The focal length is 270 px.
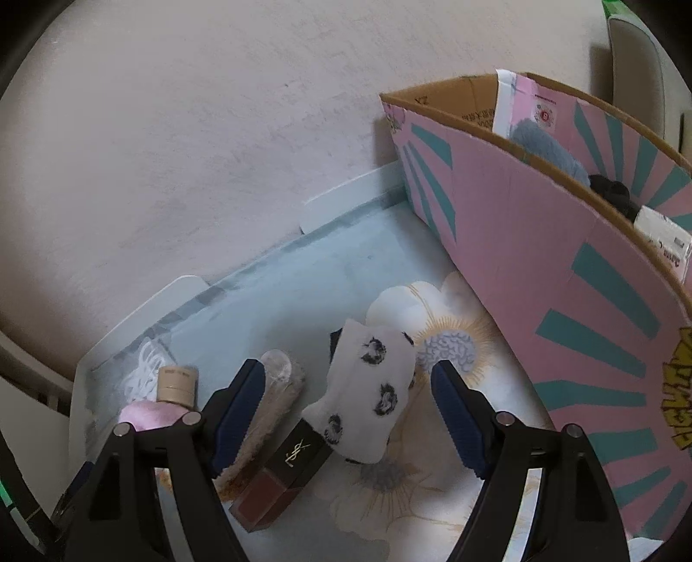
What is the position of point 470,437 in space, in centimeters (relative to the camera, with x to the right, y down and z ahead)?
(3.9, 4.5, 6.8)

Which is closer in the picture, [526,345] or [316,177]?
[526,345]

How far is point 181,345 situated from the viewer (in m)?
0.20

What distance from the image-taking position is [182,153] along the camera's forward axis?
0.13 meters

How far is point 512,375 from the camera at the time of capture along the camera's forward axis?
11.6 centimetres

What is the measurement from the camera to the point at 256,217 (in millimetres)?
188

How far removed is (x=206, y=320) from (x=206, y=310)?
0.01m

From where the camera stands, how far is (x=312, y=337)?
167 millimetres

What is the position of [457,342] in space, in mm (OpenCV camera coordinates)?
(62, 27, 137)

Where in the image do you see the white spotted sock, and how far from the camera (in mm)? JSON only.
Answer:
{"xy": [368, 394], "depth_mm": 104}

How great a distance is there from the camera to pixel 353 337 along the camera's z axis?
11.6 centimetres

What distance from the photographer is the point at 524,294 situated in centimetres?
9.6

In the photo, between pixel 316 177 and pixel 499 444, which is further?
pixel 316 177

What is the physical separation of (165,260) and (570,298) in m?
0.26

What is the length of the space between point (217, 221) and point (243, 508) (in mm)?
190

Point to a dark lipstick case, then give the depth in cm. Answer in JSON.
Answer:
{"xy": [286, 476], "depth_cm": 10.7}

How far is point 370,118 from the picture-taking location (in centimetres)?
15.7

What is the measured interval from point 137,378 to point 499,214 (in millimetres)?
300

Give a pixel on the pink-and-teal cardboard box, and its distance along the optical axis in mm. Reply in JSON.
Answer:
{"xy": [541, 281], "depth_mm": 82}

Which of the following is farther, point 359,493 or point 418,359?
point 418,359
